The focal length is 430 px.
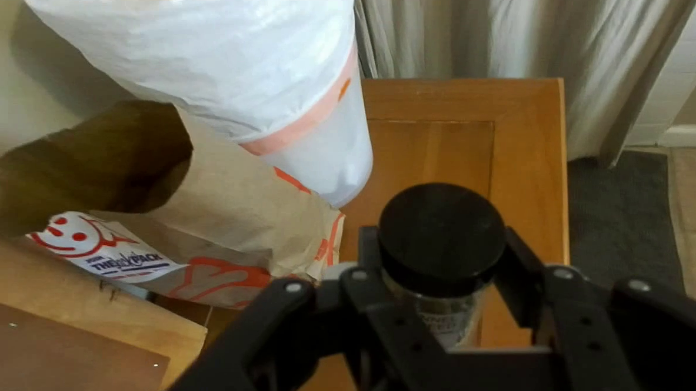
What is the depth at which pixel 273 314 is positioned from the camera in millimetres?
105

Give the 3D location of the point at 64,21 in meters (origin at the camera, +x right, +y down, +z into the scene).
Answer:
(-0.172, -0.106, 0.268)

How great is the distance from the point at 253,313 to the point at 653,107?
133.4 centimetres

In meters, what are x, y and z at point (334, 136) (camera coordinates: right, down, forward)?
(-0.014, -0.061, 0.443)

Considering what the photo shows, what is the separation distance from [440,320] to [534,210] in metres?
0.384

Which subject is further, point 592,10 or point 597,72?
point 597,72

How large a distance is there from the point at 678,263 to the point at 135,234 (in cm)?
130.5

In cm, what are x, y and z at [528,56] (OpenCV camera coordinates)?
(42.2, -32.7, 100.1)

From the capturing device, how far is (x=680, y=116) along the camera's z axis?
1.163 m

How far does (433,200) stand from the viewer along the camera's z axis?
152 millimetres

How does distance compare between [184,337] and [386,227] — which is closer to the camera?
[386,227]

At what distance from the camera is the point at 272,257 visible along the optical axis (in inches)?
14.41

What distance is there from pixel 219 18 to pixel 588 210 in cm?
123.0

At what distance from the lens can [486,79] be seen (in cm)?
57.9

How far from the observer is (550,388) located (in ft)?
0.275

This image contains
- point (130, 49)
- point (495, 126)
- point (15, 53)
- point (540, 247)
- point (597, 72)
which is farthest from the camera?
point (597, 72)

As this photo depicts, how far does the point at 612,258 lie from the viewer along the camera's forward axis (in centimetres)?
115.0

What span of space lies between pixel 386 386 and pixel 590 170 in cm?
139.2

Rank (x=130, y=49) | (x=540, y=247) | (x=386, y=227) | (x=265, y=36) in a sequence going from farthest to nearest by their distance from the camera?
(x=540, y=247)
(x=265, y=36)
(x=130, y=49)
(x=386, y=227)

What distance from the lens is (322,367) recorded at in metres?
0.449

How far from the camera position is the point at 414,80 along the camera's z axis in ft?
1.980

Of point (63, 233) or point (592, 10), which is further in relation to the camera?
point (592, 10)

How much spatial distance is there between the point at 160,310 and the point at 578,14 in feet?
3.083
